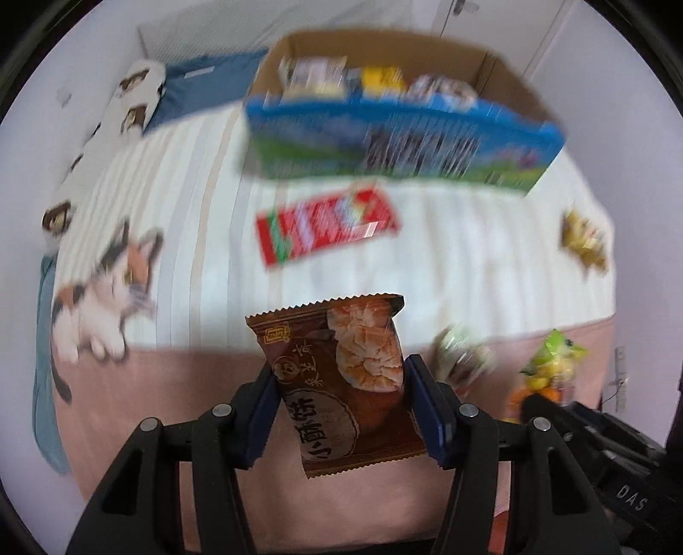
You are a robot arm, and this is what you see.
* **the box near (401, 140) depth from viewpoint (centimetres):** 22
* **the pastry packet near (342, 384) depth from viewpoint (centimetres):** 10
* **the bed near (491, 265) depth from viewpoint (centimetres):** 24
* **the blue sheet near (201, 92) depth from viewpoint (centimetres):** 79
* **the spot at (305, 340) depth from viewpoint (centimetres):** 10
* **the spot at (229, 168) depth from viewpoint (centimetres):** 26
